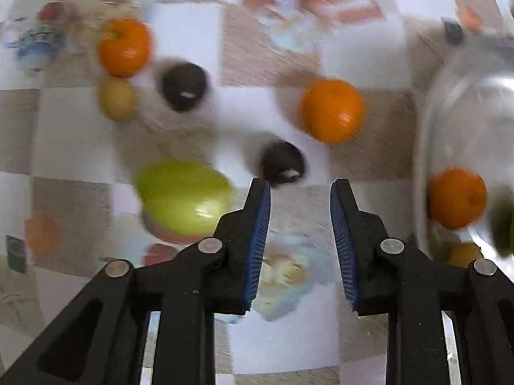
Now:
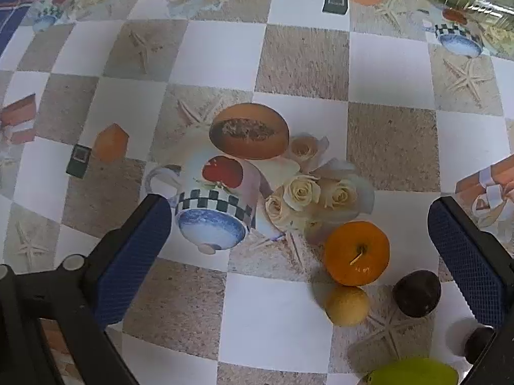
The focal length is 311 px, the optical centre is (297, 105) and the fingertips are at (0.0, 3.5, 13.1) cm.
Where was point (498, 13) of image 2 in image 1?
out of view
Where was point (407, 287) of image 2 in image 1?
[171, 79]
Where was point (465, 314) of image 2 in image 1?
[262, 127]
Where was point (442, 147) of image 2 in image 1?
out of view
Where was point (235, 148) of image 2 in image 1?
out of view
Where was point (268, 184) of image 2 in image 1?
[76, 13]
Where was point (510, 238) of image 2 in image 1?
[311, 49]
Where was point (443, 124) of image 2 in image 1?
out of view
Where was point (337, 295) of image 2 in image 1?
[105, 83]
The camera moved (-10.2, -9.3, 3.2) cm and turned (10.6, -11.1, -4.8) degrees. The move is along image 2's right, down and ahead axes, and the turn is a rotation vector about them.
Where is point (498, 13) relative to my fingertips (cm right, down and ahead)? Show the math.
In image 1: out of view, so can't triangulate
Depth by eye ≈ 24.5 cm
Right of the camera ≈ 19.4 cm
Down from the camera ≈ -8.9 cm
From the fingertips = (right, down, depth) - fingertips = (19.4, -8.9, 24.5) - (0.0, 3.5, 13.1) = (19.4, -12.4, 11.4) cm
Is that point where the fingertips would close? no
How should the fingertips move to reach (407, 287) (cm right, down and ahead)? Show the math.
In image 1: (171, 79)
Lens distortion: too large to triangulate
Depth by eye ≈ 14.4 cm
Right of the camera ≈ 6.2 cm
Down from the camera ≈ 10.1 cm
From the fingertips = (right, down, depth) - fingertips = (6.2, 10.1, 14.4) - (0.0, 3.5, 13.1) = (6.2, 6.6, 1.3) cm
Is that point where the fingertips would close? no
